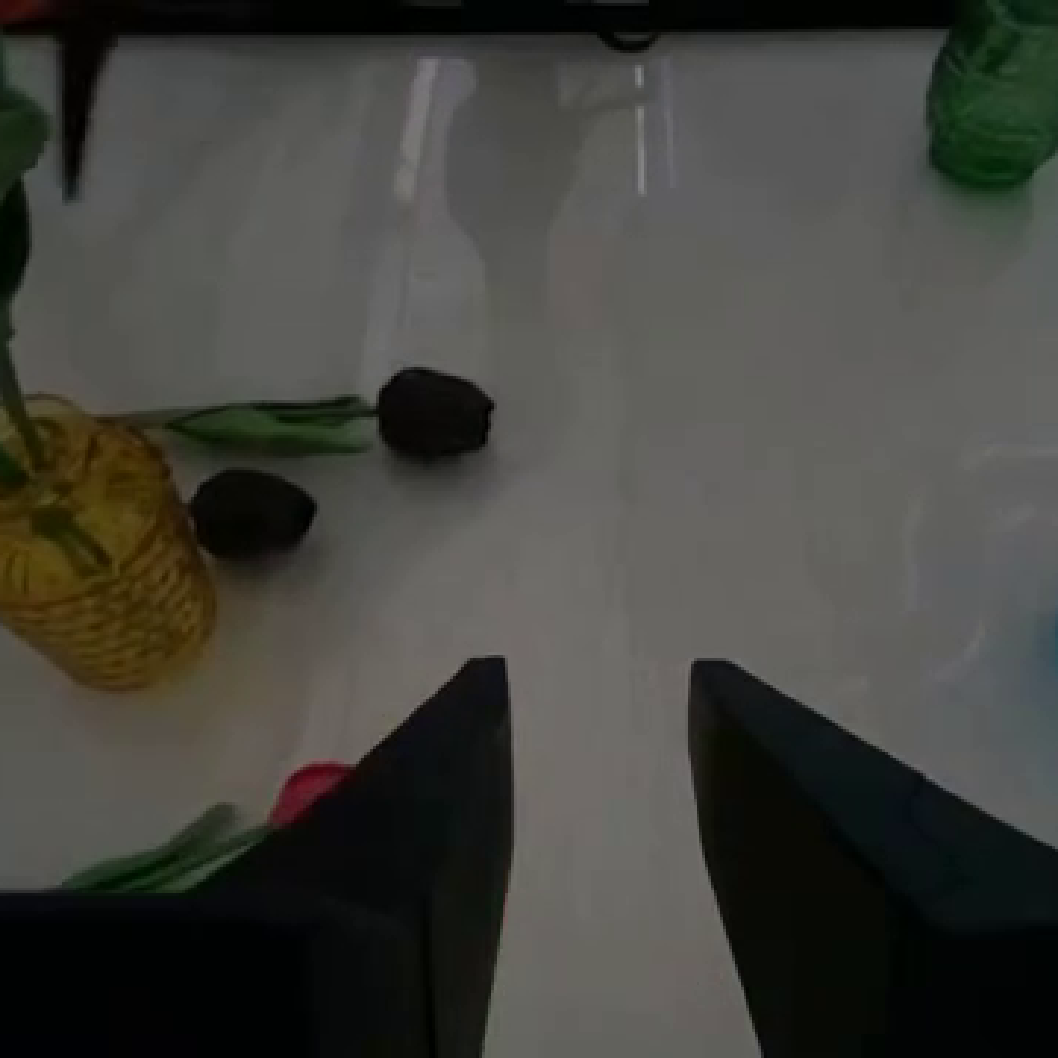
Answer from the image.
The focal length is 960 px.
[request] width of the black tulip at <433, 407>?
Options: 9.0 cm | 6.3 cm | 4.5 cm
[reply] 4.5 cm
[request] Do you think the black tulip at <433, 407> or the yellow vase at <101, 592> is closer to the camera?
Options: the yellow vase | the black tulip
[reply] the yellow vase
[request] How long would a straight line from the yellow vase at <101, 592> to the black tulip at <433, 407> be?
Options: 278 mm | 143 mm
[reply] 143 mm
